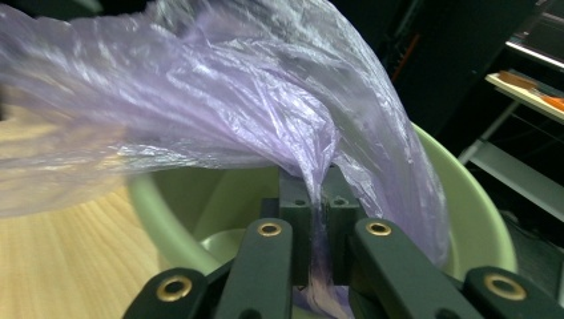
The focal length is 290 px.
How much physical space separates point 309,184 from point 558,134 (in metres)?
2.027

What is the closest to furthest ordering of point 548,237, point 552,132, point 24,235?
point 24,235
point 552,132
point 548,237

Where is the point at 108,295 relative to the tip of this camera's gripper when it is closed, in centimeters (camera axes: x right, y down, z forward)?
(-16.1, 11.3, 13.9)

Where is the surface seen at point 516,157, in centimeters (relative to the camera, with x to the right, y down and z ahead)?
(135.6, -1.2, 165.3)

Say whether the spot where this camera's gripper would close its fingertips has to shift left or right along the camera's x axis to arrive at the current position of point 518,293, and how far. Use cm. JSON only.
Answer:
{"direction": "right", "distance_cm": 3.3}

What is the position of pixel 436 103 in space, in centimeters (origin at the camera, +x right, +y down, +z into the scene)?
(85.9, -31.3, 159.0)

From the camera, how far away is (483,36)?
4.407 feet

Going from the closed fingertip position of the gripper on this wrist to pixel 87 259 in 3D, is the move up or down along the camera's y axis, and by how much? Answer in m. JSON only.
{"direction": "down", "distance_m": 0.087}

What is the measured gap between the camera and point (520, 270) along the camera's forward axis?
1.460 m

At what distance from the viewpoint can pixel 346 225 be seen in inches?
3.01

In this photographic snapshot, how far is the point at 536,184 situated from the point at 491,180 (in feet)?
0.958

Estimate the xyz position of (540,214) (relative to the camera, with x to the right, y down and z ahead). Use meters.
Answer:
(1.550, 0.330, 1.717)

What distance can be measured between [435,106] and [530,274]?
38.32 inches

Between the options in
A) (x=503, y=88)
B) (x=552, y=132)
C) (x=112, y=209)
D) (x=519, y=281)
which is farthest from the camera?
(x=552, y=132)

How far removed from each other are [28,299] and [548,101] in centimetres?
160.2

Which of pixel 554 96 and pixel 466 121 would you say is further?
pixel 466 121

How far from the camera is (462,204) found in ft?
0.605

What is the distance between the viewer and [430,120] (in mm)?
1631

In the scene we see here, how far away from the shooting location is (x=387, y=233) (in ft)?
0.218

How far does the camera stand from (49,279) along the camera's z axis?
248mm

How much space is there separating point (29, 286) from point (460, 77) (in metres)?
1.721

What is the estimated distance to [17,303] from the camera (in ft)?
0.753

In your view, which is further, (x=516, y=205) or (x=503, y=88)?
(x=516, y=205)

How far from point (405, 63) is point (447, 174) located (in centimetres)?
191.8

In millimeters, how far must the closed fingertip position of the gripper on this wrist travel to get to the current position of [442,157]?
138

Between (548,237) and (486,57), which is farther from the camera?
(548,237)

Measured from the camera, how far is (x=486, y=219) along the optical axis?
0.547 ft
